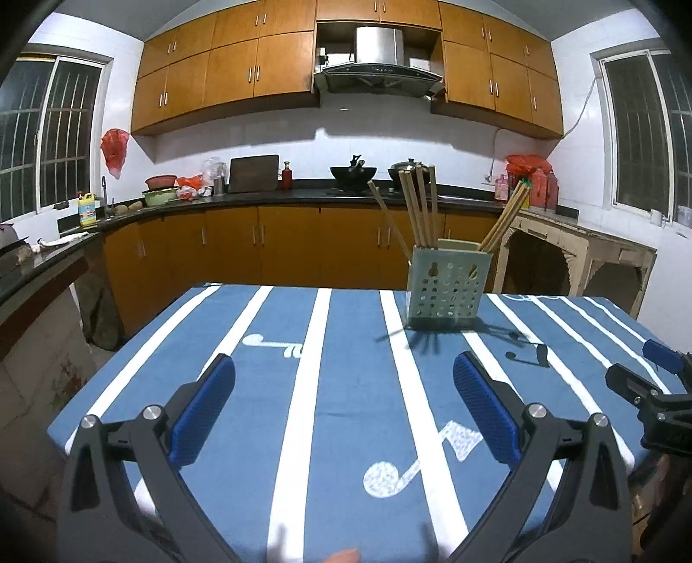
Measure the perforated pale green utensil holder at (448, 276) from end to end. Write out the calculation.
Actual span ≈ 15.9 cm
Edges: (443, 330), (452, 239)
Apparent span = √((452 - 443)² + (330 - 239)²) = 91 px
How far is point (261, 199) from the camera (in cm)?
150.8
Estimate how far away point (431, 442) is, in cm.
22.8
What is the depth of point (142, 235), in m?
1.35
